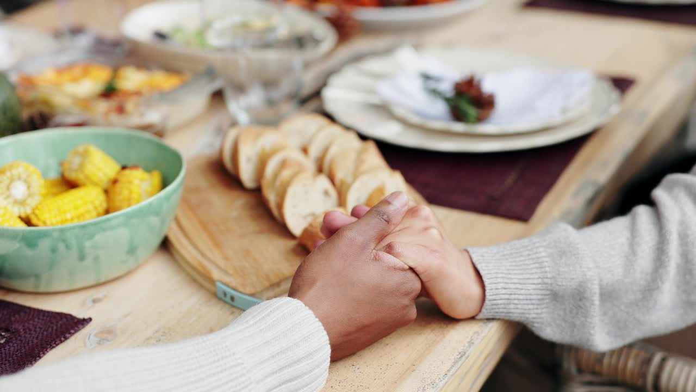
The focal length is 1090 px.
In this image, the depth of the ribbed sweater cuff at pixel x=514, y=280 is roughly 82.2 cm.
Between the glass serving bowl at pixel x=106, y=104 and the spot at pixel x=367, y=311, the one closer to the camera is the spot at pixel x=367, y=311.
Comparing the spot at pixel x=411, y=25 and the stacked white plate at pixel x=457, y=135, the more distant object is the spot at pixel x=411, y=25.
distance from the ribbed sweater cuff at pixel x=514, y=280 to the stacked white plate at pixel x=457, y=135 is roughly 26.1 cm
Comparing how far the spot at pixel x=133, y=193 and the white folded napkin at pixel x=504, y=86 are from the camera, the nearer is the spot at pixel x=133, y=193.
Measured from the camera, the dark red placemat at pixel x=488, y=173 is 100.8 cm away.
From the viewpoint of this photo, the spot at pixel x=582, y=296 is 82.7 cm away.
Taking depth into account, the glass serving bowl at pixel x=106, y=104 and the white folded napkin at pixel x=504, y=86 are 40.3 cm apart.
